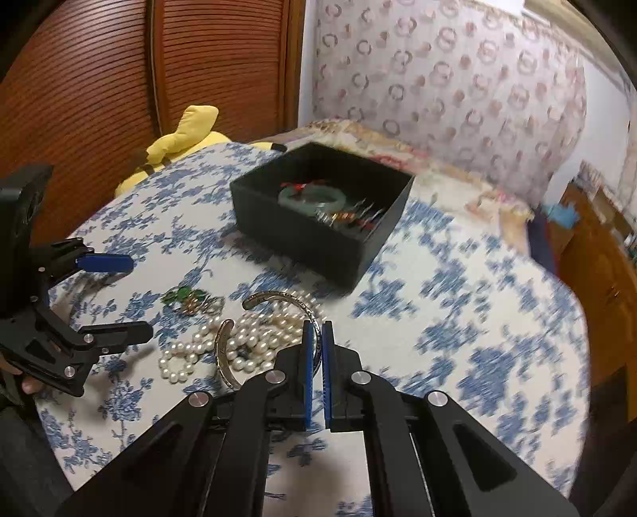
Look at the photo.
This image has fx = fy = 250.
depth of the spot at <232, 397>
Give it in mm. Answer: 71 millimetres
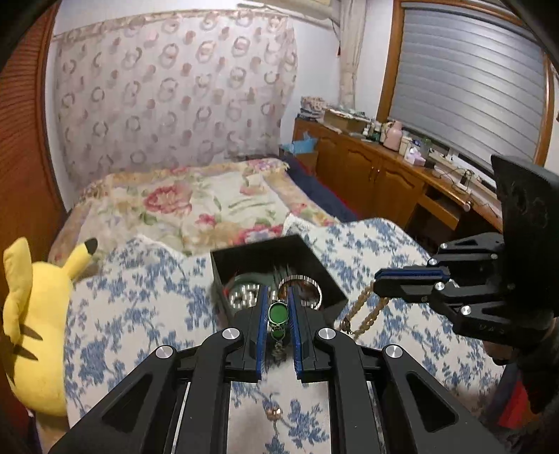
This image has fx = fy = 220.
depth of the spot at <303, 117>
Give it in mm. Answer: 2091 millimetres
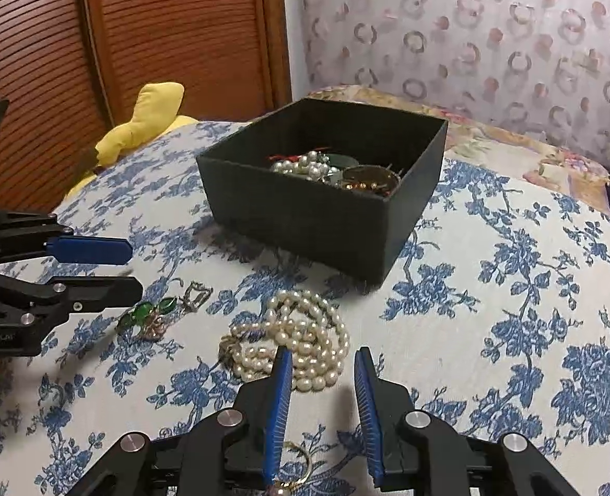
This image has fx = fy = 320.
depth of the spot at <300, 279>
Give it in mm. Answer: 183 millimetres
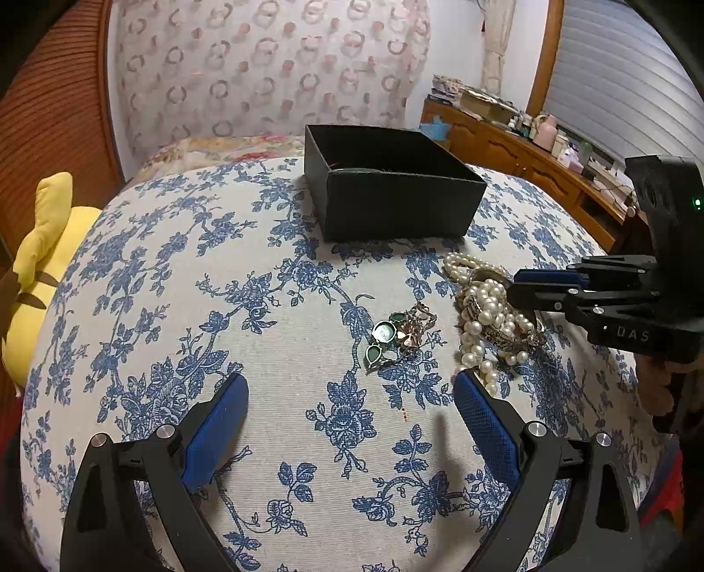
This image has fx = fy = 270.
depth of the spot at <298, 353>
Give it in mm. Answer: 137 millimetres
